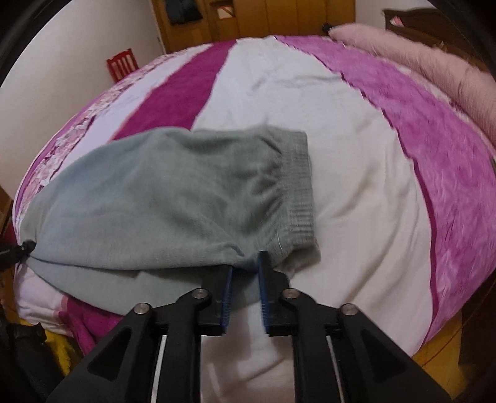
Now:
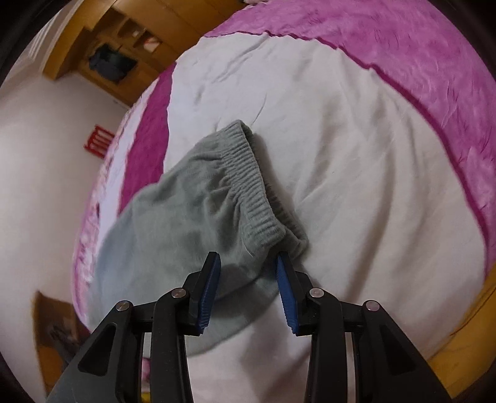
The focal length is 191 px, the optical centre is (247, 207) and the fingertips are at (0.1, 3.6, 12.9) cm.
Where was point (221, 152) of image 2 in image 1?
[283, 147]
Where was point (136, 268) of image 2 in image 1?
[115, 198]
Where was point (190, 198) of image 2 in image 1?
[236, 168]
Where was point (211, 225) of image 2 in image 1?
[245, 203]
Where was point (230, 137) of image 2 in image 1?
[295, 140]
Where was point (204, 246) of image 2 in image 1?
[225, 217]
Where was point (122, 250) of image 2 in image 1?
[107, 173]
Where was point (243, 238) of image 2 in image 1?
[279, 231]
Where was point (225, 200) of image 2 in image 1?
[270, 189]
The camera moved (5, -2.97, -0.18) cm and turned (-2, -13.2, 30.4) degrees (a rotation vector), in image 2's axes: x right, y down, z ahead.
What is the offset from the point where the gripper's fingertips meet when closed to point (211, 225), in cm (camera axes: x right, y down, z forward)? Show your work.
In image 1: (245, 203)
Lens distortion: small
With the camera's turn undone = (245, 203) rotated by (2, 13.2, -30.4) degrees = (284, 186)
Parallax in x = 284 - 211 = 73 px
Pixels from centre = 284 - 247 = 37 px
Depth = (focal length * move right - pixels from centre * move ahead) / parallax = (191 * 5 - 37 * (-0.18)) / 73 = (955 - (-6.66)) / 73 = 961.66 / 73 = 13.2 cm
Right of the camera = (x - centre x) * depth / focal length = (211 - 247) * 13.2 / 191 = -2.5 cm
Down from the camera = (y - centre y) * depth / focal length = (225 - 207) * 13.2 / 191 = 1.2 cm
Offset = (right, down, depth) - fingertips = (-2.5, 1.2, 13.2) - (0.1, 3.6, 12.9) = (-2.6, -2.4, 0.3) cm
Between the fingers? no
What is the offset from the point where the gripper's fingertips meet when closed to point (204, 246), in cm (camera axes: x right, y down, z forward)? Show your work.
In image 1: (225, 217)
Lens distortion: small
With the camera's turn undone = (225, 217) rotated by (2, 13.2, -30.4) degrees = (274, 209)
Parallax in x = 274 - 204 = 70 px
Pixels from centre = 274 - 247 = 27 px
Depth = (focal length * move right - pixels from centre * move ahead) / parallax = (191 * 5 - 27 * (-0.18)) / 70 = (955 - (-4.86)) / 70 = 959.86 / 70 = 13.7 cm
Right of the camera = (x - centre x) * depth / focal length = (204 - 247) * 13.7 / 191 = -3.1 cm
Down from the camera = (y - centre y) * depth / focal length = (246 - 207) * 13.7 / 191 = 2.8 cm
Offset = (right, down, depth) - fingertips = (-3.1, 2.8, 13.7) - (0.1, 3.6, 12.9) = (-3.2, -0.8, 0.8) cm
Between the fingers? maybe
